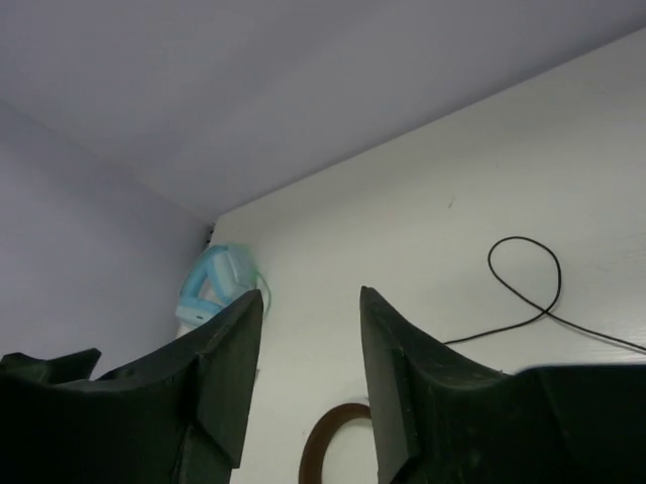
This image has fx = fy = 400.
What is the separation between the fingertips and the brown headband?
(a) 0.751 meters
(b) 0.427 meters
b

